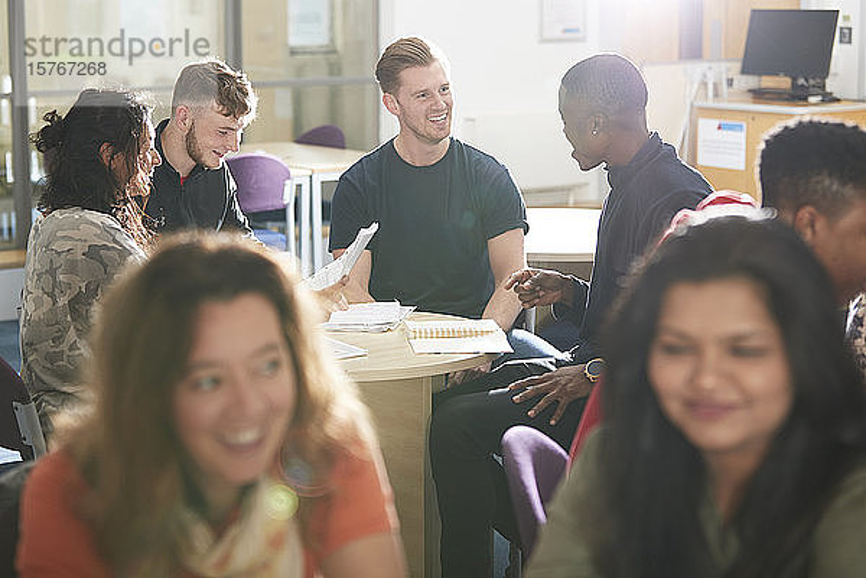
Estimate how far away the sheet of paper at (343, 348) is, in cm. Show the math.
Edge pixels: (325, 341), (367, 354)
Physical size: about 10.2 cm
Size in the image = sqrt((367 - 325)^2 + (354 - 341)^2) = 44 px
Focal length: about 1220 px
Distance from the camera = focal length * physical size / size in the image = 1220 * 10.2 / 44 = 282.8 cm
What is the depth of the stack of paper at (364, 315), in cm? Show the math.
Edge pixels: (329, 318), (411, 315)
Physical size: about 20.9 cm
Size in the image = sqrt((411 - 329)^2 + (318 - 315)^2) = 82 px
Distance from the camera = focal length * physical size / size in the image = 1220 * 20.9 / 82 = 311.0 cm
